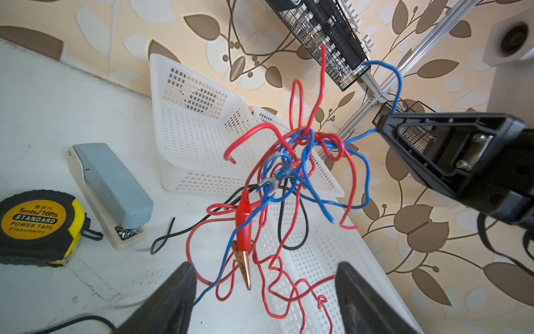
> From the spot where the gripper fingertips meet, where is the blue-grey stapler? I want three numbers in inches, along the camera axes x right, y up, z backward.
(-6.8, 0.5, -5.0)
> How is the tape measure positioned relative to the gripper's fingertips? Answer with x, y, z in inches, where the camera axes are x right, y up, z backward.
(-8.9, 0.0, -3.9)
